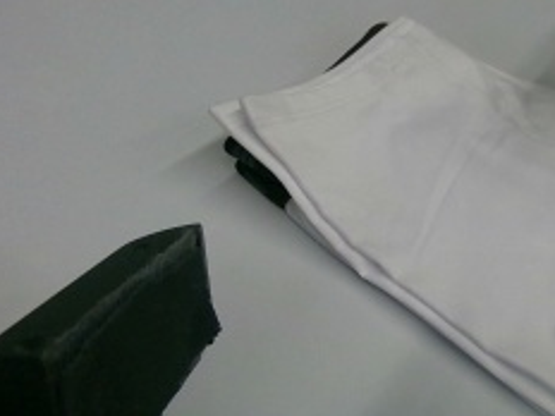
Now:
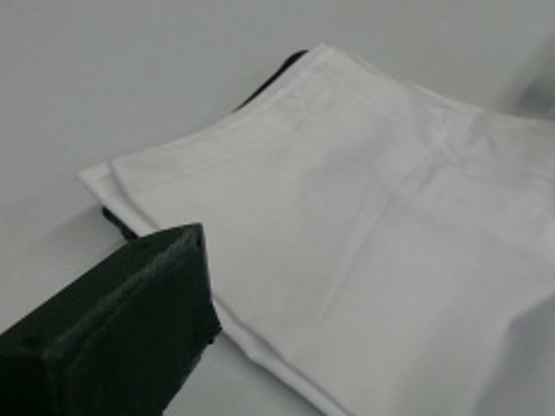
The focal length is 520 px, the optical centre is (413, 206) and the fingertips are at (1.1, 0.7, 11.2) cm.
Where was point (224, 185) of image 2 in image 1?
[328, 131]
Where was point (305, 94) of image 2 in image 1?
[391, 59]
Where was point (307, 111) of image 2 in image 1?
[393, 74]
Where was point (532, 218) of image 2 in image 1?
out of view
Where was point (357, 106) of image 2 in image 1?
[436, 73]
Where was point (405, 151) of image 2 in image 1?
[479, 115]
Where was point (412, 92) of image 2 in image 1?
[480, 65]
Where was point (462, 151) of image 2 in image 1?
[530, 119]
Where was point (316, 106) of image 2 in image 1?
[401, 70]
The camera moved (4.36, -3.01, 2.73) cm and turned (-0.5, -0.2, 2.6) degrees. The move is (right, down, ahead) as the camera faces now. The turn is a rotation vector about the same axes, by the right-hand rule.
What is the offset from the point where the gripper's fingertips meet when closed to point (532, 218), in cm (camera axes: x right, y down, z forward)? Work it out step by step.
Match in image 1: out of view, so can't triangulate
Depth ≈ 27.9 cm
Right of the camera = (x − centre x) × depth / focal length = (532 − 413) × 27.9 / 520 = 6.4 cm
Down from the camera = (y − centre y) × depth / focal length = (218 − 206) × 27.9 / 520 = 0.6 cm
Offset = (right, down, depth) − fingertips = (6.4, 0.6, 27.9) − (1.1, 0.7, 11.2) = (5.3, -0.1, 16.7) cm
Would closing now pinch that exact spot? no
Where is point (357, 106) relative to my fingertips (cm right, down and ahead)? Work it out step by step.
Match in image 1: (436, 73)
Lens distortion: small
With the camera's turn undone = (436, 73) rotated by (0.5, 0.2, -2.6) degrees = (432, 67)
Disparity in x = 432 − 357 = 75 px
Pixels from centre = 432 − 413 = 19 px
Depth = (focal length × move right − pixels from centre × move ahead) / disparity = (520 × 4.36 − 19 × 2.73) / 75 = (2267.2 − 51.87) / 75 = 2215.33 / 75 = 29.5 cm
Right of the camera = (x − centre x) × depth / focal length = (357 − 413) × 29.5 / 520 = -3.2 cm
Down from the camera = (y − centre y) × depth / focal length = (106 − 206) × 29.5 / 520 = -5.7 cm
Offset = (right, down, depth) − fingertips = (-3.2, -5.7, 29.5) − (1.1, 0.7, 11.2) = (-4.3, -6.4, 18.3) cm
Would closing now pinch that exact spot? no
